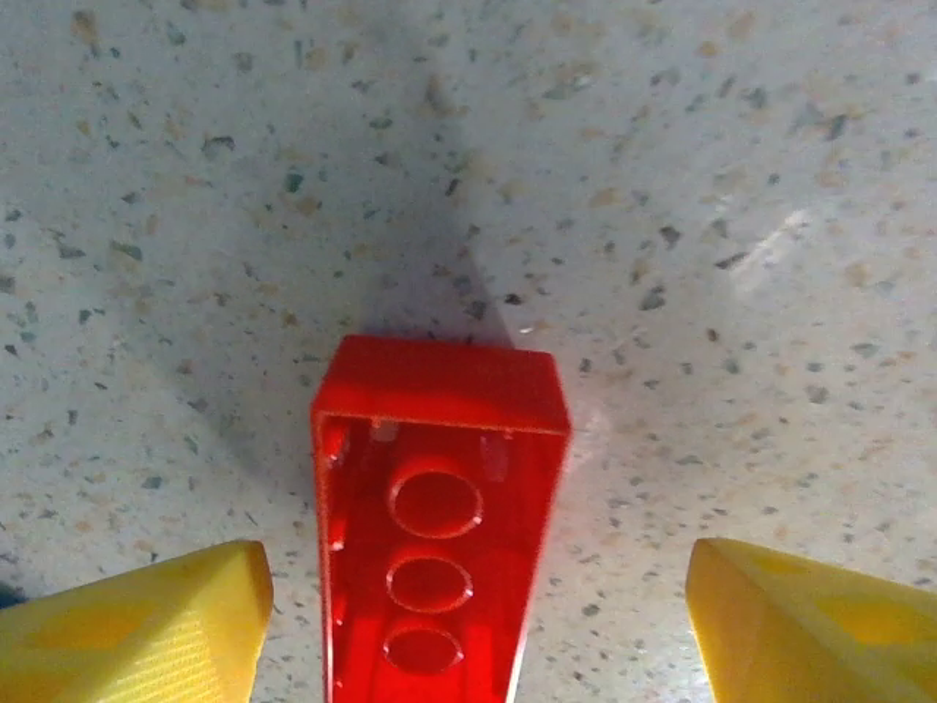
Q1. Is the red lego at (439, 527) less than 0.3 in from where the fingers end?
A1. No.

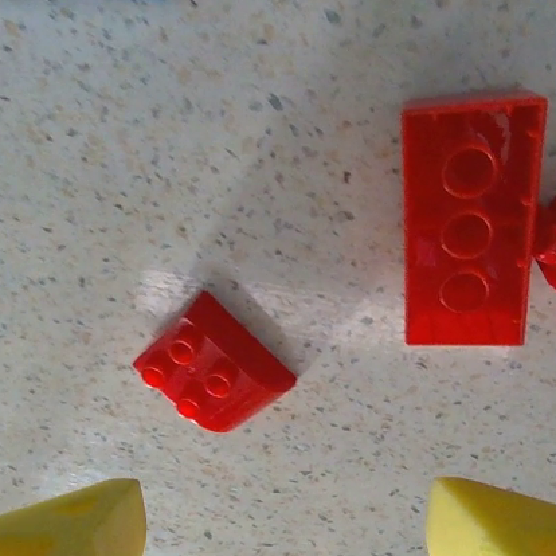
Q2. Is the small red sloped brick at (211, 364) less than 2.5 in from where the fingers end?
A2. No.

